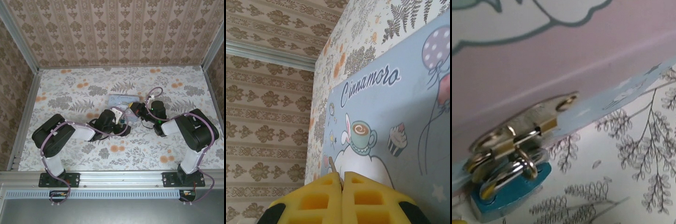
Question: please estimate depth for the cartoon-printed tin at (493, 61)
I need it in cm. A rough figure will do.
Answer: 5 centimeters

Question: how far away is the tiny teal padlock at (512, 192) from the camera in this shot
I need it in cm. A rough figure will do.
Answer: 9 centimeters

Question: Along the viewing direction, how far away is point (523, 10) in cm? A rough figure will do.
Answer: 5 centimeters

